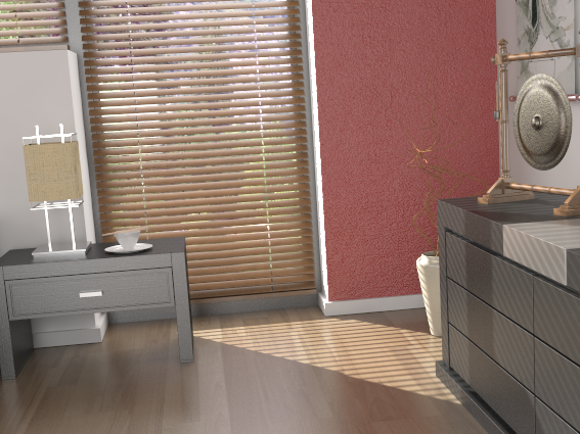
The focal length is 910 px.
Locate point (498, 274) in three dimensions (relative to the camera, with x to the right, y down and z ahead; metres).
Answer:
(0.55, 0.15, 2.39)

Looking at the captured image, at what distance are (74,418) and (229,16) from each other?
1910 mm

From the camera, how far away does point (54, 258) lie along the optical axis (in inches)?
133

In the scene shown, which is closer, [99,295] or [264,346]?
[99,295]

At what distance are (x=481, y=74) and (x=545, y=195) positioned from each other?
1.20 metres

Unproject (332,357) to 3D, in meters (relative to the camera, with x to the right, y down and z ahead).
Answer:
(0.16, 0.52, 3.35)

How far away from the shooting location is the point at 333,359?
131 inches

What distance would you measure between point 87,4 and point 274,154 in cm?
102

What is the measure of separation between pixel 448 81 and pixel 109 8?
1485 mm

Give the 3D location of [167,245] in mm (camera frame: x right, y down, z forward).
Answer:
(-475, 112, 3538)

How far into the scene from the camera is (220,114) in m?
4.02

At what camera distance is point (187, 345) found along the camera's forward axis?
134 inches

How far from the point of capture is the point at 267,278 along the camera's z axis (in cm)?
416

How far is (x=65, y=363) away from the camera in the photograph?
3.52m

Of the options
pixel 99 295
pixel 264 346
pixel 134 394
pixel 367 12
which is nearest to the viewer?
pixel 134 394

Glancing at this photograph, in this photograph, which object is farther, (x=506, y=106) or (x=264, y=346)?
(x=264, y=346)

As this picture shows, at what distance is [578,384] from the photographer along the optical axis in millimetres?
1908

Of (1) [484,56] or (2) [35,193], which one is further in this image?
(1) [484,56]

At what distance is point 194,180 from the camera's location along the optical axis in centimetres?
405

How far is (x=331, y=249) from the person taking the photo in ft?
13.0

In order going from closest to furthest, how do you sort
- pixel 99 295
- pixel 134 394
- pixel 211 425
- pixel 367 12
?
pixel 211 425 → pixel 134 394 → pixel 99 295 → pixel 367 12

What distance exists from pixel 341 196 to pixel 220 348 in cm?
87

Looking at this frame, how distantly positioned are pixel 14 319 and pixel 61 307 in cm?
17
